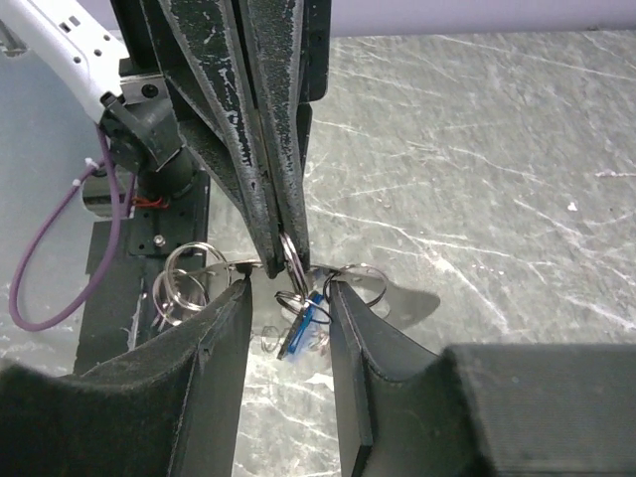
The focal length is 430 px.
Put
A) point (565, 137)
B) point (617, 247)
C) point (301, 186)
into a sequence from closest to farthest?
point (301, 186) → point (617, 247) → point (565, 137)

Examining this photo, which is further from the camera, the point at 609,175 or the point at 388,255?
the point at 609,175

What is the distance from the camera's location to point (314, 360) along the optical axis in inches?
16.66

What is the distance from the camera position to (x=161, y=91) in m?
0.391

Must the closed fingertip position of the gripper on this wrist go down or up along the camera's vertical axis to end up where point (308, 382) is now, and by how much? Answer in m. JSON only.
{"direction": "down", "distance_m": 0.119}

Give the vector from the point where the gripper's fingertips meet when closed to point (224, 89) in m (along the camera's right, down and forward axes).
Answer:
(-0.015, -0.056, -0.039)

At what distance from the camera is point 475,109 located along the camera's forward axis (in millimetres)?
592

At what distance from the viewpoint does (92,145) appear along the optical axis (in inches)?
21.13

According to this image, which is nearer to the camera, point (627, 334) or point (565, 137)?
point (627, 334)

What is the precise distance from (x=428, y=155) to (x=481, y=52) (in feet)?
0.743

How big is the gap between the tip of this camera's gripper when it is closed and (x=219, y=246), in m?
0.346

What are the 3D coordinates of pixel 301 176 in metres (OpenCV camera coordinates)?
(-0.005, -0.017, 0.117)

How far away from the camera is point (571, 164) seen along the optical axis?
0.551 metres

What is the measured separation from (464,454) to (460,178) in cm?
53.5

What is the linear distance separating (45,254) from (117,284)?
0.311ft

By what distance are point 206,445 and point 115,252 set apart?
434 mm

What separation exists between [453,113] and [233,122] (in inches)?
21.11

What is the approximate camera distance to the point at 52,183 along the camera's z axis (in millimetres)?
508

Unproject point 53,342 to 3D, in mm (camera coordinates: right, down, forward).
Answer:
(-263, 103, 419)

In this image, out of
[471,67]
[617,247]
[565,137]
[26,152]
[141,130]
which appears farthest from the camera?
[471,67]

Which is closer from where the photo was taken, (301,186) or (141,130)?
(301,186)

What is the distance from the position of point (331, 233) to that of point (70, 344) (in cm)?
29.2

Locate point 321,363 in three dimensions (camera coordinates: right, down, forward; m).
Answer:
(0.003, 0.122, 0.422)

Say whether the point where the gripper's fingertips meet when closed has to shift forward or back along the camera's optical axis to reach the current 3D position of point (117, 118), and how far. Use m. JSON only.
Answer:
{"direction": "forward", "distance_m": 0.223}

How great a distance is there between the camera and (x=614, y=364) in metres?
0.034

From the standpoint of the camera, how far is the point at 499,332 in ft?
1.452

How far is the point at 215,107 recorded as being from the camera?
0.365 feet
